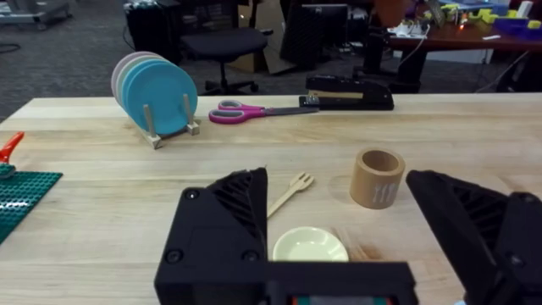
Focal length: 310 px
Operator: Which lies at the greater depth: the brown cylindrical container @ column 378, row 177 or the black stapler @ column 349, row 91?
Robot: The black stapler
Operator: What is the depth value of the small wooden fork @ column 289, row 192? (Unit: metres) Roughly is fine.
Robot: 0.41 m
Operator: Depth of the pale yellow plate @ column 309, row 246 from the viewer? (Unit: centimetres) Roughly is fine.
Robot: 35 cm
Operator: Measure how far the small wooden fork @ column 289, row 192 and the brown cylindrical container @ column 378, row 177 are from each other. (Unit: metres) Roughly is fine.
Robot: 0.12 m
